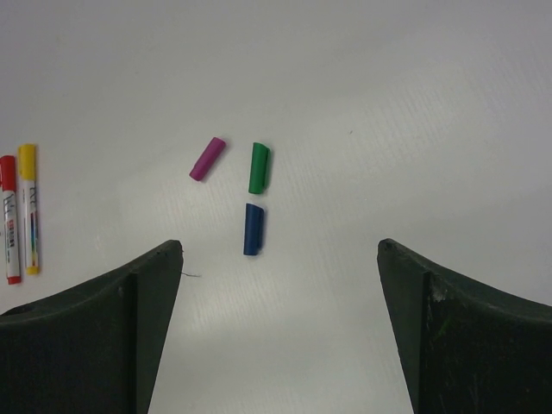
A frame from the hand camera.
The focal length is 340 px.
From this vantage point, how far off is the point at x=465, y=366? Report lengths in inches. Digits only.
3.1

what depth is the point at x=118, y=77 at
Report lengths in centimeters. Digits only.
34.4

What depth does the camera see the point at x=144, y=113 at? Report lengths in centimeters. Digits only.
32.7

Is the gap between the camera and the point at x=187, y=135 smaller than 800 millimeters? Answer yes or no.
Yes

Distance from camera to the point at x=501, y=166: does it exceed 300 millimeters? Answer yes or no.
No

